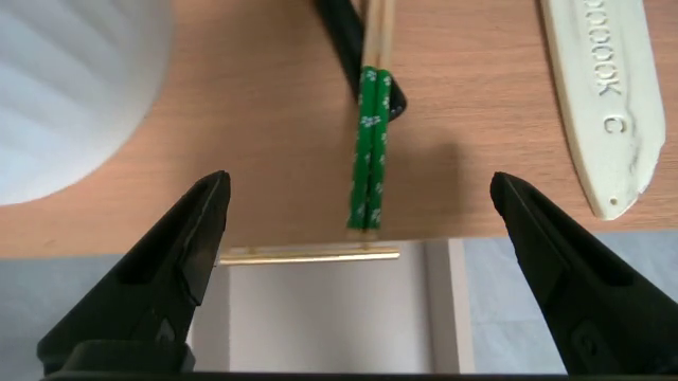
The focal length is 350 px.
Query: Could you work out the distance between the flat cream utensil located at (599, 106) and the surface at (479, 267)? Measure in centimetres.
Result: 81.9 cm
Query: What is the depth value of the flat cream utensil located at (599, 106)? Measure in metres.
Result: 0.175 m
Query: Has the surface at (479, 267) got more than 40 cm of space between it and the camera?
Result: Yes
